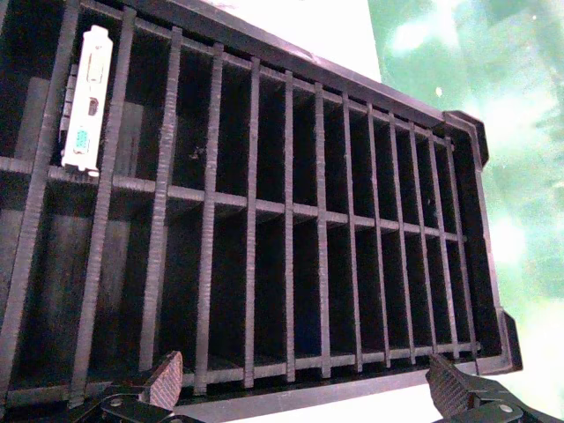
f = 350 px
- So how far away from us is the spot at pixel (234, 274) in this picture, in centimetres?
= 30.6
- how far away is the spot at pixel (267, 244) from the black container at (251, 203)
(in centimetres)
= 5.3
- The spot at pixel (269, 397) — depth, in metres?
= 0.265
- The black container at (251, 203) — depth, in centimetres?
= 30.5
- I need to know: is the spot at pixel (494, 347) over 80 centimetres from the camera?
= No
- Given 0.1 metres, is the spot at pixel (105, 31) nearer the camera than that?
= No
